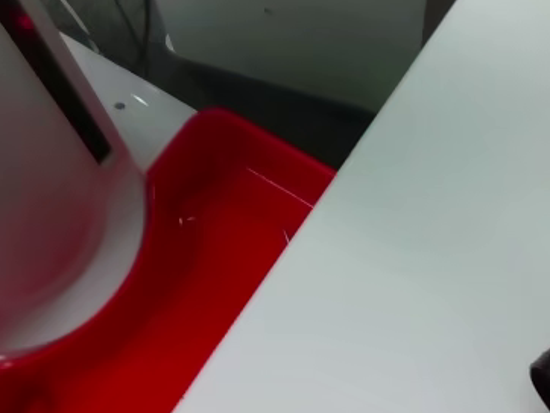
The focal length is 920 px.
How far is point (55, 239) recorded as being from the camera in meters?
0.688

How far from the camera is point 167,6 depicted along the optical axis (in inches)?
42.94

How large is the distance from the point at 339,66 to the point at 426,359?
78.0cm

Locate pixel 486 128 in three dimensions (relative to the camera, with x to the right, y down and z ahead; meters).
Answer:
(0.073, -0.027, 0.312)

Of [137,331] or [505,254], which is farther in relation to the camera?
[137,331]

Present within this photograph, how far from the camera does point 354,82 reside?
1058 mm

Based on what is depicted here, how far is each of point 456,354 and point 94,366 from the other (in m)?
0.564

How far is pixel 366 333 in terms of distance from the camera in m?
0.290

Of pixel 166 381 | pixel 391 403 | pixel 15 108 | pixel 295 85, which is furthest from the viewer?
pixel 295 85

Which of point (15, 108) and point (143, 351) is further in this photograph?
point (143, 351)

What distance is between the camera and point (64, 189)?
2.167ft

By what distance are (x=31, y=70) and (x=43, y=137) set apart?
59mm

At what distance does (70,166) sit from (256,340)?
15.25 inches

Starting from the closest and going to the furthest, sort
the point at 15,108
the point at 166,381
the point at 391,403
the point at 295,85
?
the point at 391,403, the point at 15,108, the point at 166,381, the point at 295,85

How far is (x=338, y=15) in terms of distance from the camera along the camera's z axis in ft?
3.093

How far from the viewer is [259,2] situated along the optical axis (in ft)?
3.235

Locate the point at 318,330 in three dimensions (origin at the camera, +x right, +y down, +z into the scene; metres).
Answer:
(0.014, 0.039, 0.293)

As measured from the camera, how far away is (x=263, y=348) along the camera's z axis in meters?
0.292

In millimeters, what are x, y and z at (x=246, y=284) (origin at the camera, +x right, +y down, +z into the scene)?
(-24, 69, 814)

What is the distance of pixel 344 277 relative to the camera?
29.8 cm

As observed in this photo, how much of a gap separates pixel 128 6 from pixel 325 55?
0.489 meters

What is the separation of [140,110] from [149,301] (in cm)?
20.2

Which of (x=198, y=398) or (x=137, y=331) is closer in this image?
(x=198, y=398)
